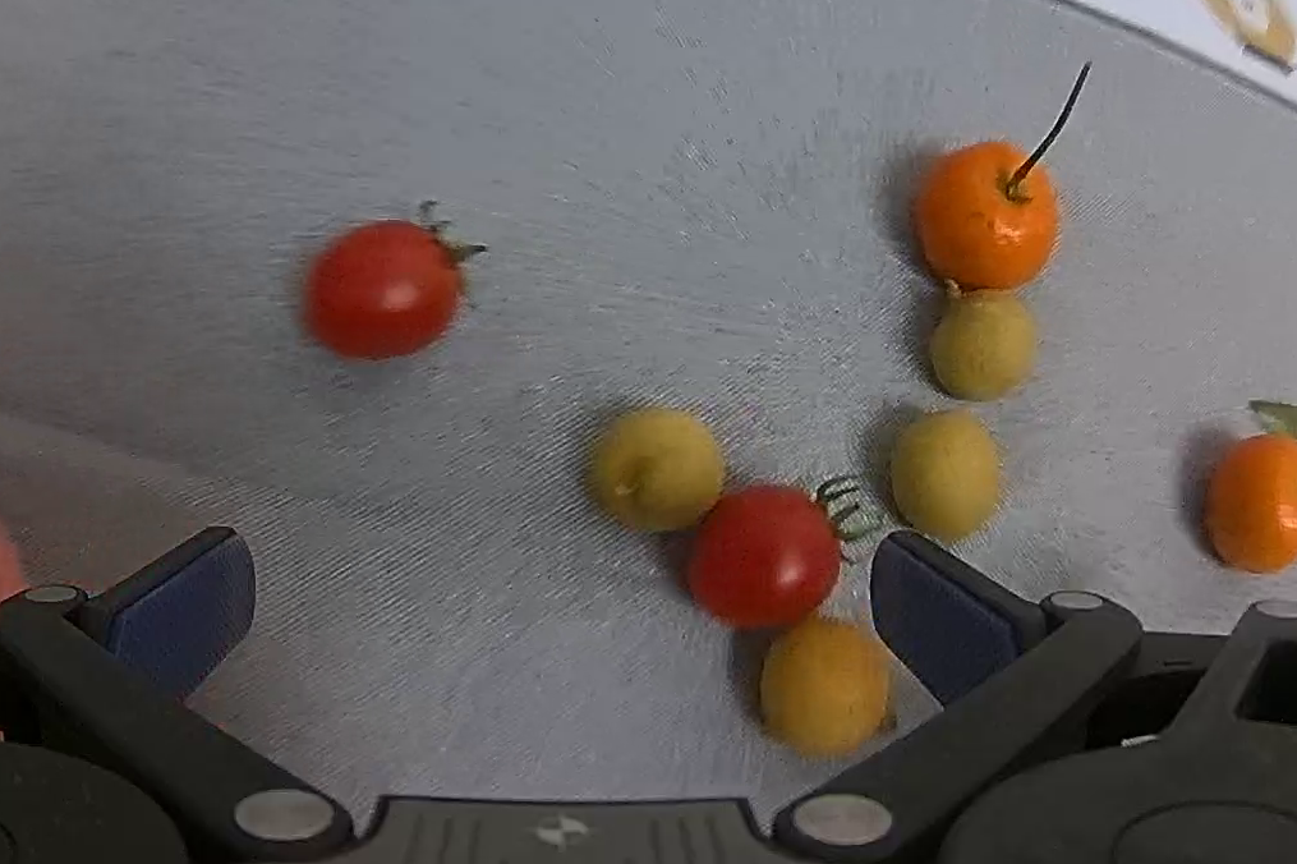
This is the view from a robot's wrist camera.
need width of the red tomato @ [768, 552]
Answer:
~3.1 cm
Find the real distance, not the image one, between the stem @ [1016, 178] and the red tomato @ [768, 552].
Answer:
~11.1 cm
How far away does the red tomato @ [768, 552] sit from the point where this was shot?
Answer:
~18.6 cm
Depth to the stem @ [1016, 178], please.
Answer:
~21.5 cm
